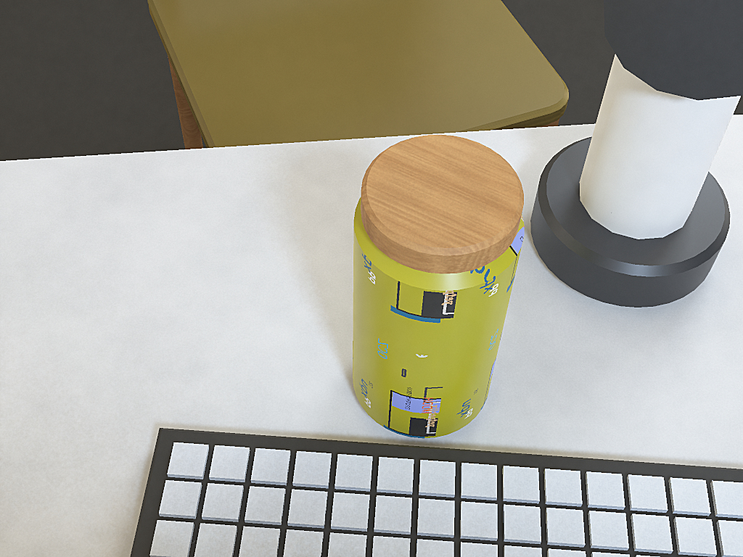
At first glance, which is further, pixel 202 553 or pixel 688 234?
pixel 688 234

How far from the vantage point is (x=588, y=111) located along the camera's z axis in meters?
1.824

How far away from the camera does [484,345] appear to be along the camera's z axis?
16.23 inches

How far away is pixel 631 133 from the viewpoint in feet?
1.491

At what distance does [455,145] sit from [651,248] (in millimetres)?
162

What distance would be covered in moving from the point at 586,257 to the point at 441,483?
144mm

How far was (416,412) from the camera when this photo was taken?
1.453 ft

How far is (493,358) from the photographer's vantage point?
0.438 meters

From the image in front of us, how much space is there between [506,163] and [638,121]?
0.100m

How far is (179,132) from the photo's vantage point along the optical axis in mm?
1769

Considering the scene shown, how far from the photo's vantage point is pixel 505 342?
503mm

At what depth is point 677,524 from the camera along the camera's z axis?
42.6 cm

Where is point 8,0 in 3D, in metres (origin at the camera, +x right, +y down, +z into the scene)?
(-0.749, -0.574, 1.992)

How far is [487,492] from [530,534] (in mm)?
26

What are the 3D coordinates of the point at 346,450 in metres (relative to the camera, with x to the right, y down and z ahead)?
(-0.012, 0.080, 0.448)

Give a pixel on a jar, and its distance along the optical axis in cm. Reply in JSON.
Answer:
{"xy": [432, 281], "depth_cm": 36.7}

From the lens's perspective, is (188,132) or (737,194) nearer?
(737,194)

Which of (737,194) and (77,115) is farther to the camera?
(77,115)
